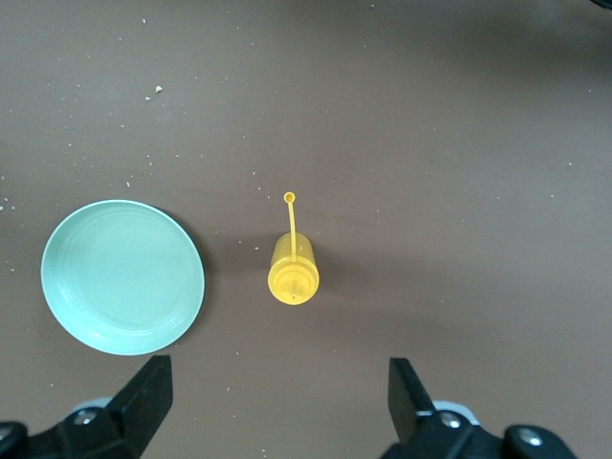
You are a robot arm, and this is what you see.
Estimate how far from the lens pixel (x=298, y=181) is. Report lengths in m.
around 0.47m
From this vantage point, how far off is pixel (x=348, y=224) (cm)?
around 48cm
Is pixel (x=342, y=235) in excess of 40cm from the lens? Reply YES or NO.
YES
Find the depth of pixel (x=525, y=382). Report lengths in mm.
around 527mm
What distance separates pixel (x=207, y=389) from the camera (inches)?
around 20in
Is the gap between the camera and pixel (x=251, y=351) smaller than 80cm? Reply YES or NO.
YES
